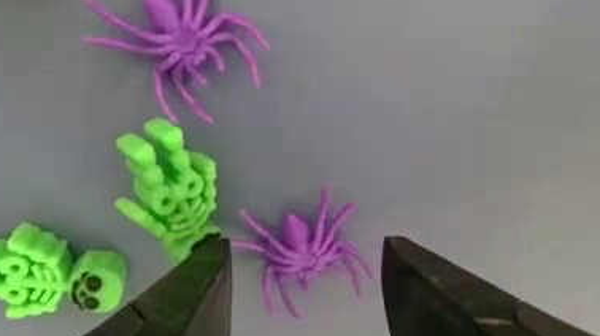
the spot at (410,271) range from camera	9.0 cm
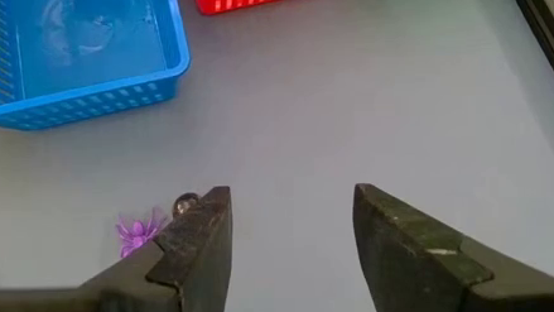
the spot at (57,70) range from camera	23.5 cm
